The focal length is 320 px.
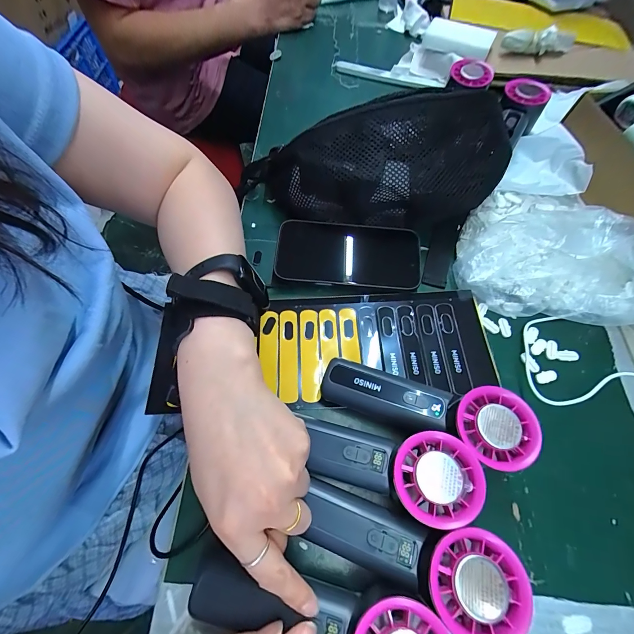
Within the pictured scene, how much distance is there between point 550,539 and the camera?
0.244 meters

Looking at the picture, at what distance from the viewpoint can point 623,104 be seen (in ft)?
1.258

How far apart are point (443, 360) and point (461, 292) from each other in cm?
8.0

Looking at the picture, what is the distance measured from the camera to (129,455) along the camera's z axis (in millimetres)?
302

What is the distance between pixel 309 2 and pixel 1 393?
75.6 cm

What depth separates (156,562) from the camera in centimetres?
33.1

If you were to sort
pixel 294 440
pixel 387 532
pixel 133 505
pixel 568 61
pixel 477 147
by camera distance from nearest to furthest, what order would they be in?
pixel 294 440, pixel 387 532, pixel 133 505, pixel 477 147, pixel 568 61

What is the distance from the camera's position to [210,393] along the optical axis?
0.189m

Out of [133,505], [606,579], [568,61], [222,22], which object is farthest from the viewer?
[222,22]

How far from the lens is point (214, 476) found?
0.174m

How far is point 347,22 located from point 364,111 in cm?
46.2

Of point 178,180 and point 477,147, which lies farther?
point 477,147

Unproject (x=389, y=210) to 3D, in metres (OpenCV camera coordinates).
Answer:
(0.081, -0.119, 0.357)

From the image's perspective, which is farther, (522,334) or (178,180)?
(522,334)

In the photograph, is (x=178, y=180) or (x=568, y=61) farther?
(x=568, y=61)

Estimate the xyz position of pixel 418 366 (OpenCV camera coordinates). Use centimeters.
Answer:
(9.5, 4.7, 30.0)

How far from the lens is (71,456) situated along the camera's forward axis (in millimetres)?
221

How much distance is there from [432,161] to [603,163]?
292 mm

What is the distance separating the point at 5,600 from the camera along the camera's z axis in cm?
27.3

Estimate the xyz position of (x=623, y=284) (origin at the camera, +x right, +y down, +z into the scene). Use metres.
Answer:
(0.313, -0.034, 0.328)

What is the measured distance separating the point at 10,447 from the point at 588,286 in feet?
1.435

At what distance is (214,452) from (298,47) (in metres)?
0.673

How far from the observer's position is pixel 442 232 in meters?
0.375
